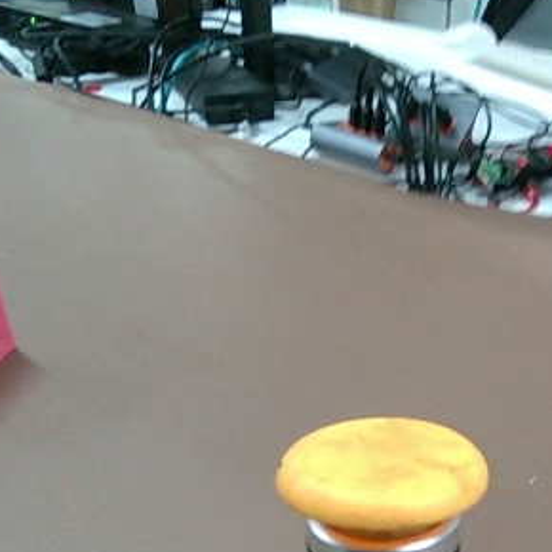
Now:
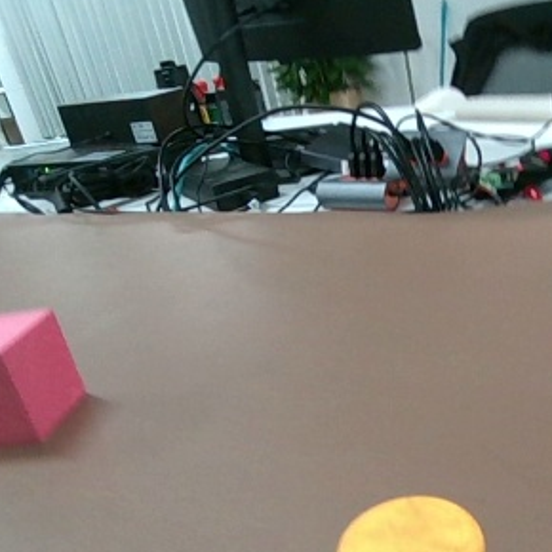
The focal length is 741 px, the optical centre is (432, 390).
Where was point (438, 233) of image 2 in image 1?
[423, 225]
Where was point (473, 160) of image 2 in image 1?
[479, 137]
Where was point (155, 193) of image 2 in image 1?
[144, 78]
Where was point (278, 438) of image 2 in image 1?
[198, 462]
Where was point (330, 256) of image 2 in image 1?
[305, 224]
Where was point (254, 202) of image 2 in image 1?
[244, 124]
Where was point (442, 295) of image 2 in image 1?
[405, 313]
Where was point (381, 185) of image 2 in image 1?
[378, 145]
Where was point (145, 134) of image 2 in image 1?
[147, 6]
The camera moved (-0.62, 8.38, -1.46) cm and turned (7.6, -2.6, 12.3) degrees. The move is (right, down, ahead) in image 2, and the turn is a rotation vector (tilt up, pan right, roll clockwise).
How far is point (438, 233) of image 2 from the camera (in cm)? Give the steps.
Match in image 1: (423, 225)
Lens distortion: small
Without the rotation = (423, 225) rotated by (-7.6, 2.6, -12.3) degrees = (432, 327)
Parallax in y = 327 − 233 = 94 px
Pixels from centre = 327 − 390 = -63 px
Depth = (focal length × move down − pixels from centre × move ahead) ÷ parallax = (741 × 8.38 − (-63) × (-1.46)) ÷ 94 = (6209.58 − 91.98) ÷ 94 = 6117.6 ÷ 94 = 65.1 cm
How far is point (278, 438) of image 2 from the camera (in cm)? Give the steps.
Match in image 1: (198, 462)
Lens distortion: small
Without the rotation = (198, 462) rotated by (-7.6, 2.6, -12.3) degrees = (260, 607)
Parallax in y = 607 − 438 = 169 px
Pixels from centre = 607 − 390 = 217 px
Depth = (focal length × move down − pixels from centre × move ahead) ÷ parallax = (741 × 8.38 − 217 × (-1.46)) ÷ 169 = (6209.58 − (-316.82)) ÷ 169 = 6526.4 ÷ 169 = 38.6 cm
